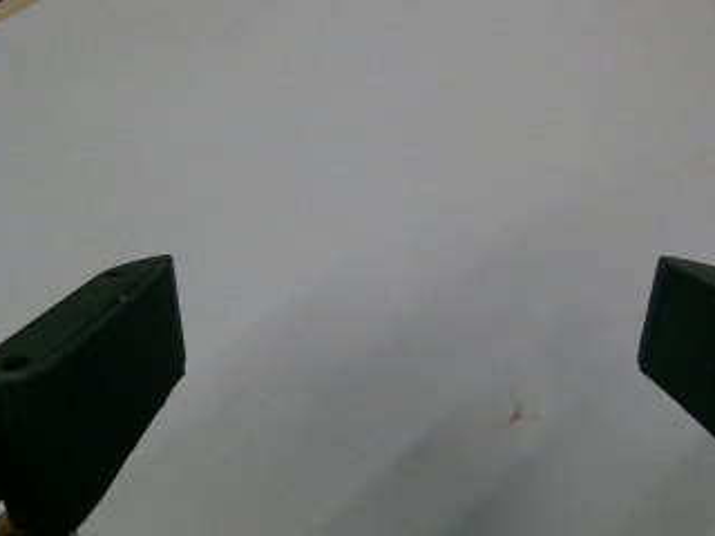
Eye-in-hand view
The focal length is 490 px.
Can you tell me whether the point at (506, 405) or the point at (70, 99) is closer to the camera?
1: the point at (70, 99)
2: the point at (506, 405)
2: the point at (506, 405)
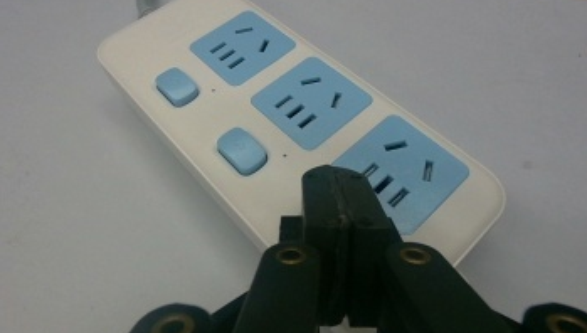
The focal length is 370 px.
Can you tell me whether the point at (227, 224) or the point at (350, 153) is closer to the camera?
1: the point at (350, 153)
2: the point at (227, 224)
1: the point at (350, 153)
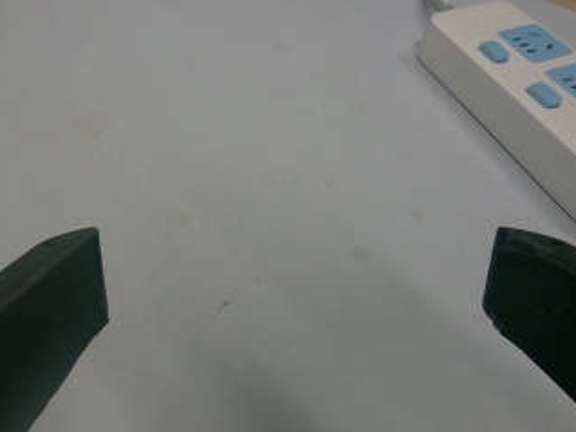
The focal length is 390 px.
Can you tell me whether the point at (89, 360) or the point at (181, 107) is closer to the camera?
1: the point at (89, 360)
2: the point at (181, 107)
1: the point at (89, 360)
